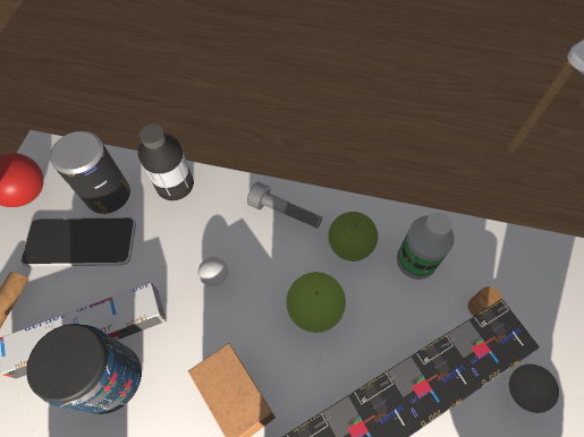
the box near (403,397) distance to camera:
41.2 cm.
range to the bottle near (164,163):
64.3 cm.
distance between the bottle near (164,163) and the can near (91,171):
9.1 cm.
camera depth of the spot at (357,392):
41.4 cm.
the spot at (458,182) depth:
153.9 cm.
the jar near (83,369) ↔ the box near (403,397) distance:
31.7 cm.
